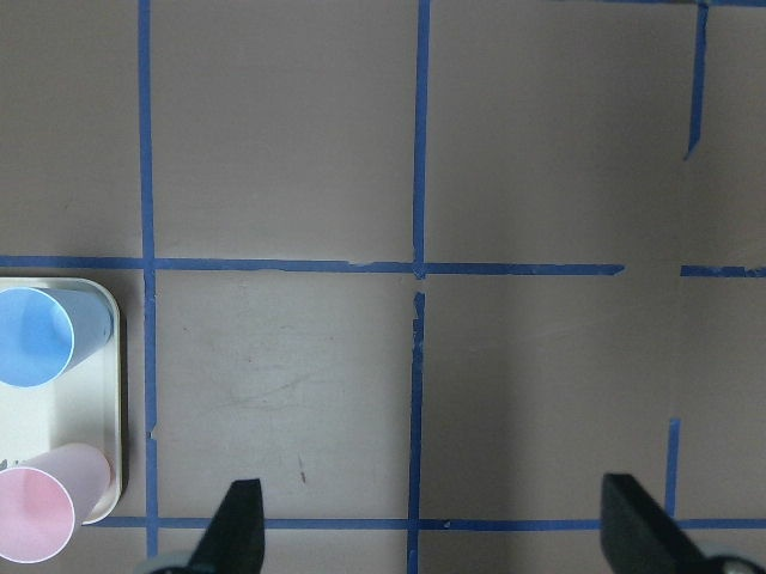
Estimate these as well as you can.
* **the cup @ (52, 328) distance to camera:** 48.1 cm
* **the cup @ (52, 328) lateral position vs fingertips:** 30.5 cm left
